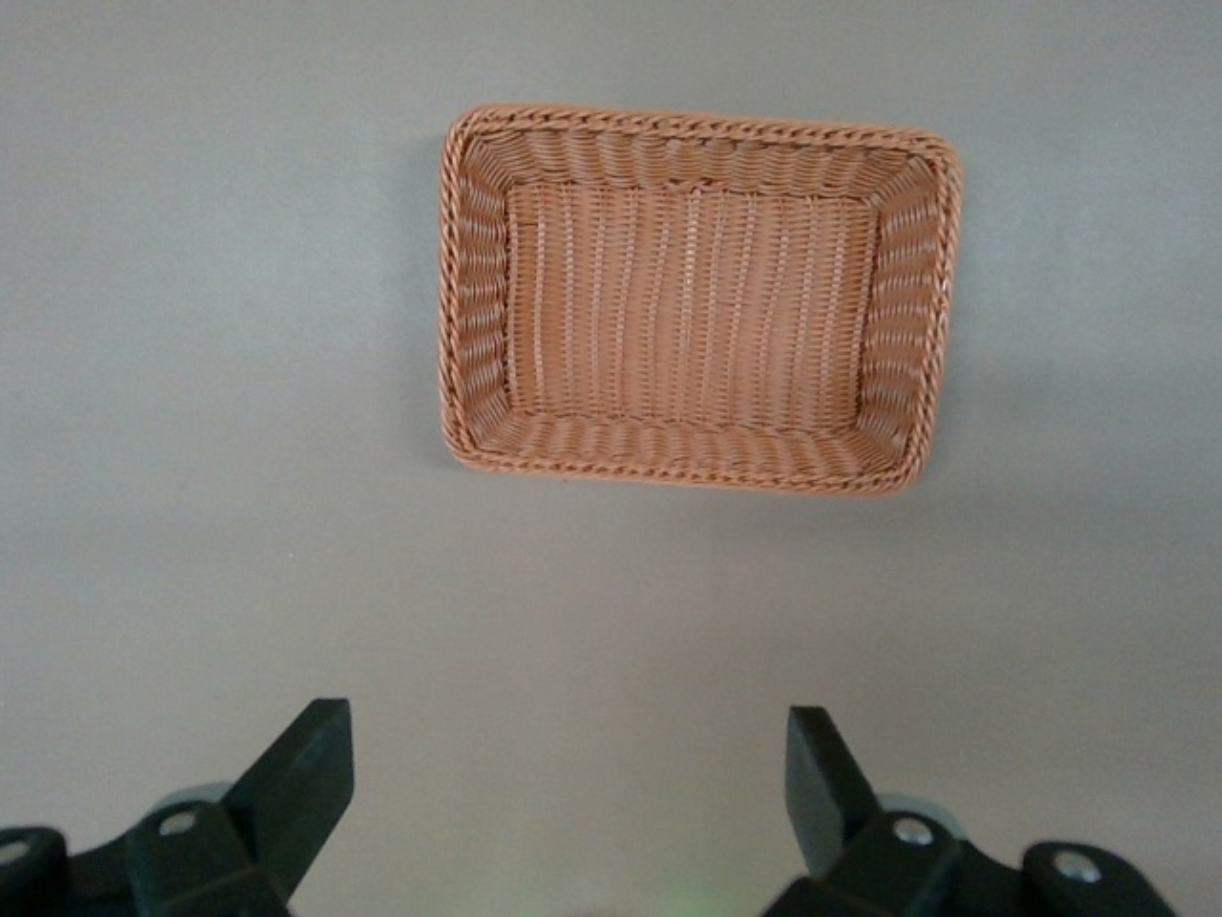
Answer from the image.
Give me the depth of the brown basket. (Unit: centimeters) No need to be exact. Answer: Its depth is about 55 cm.
How broad is the brown basket, in centimeters? No need to be exact. Answer: About 24 cm, judging by the image.
Longest visible extent of the brown basket, in centimeters? No need to be exact. Answer: It's about 34 cm long.
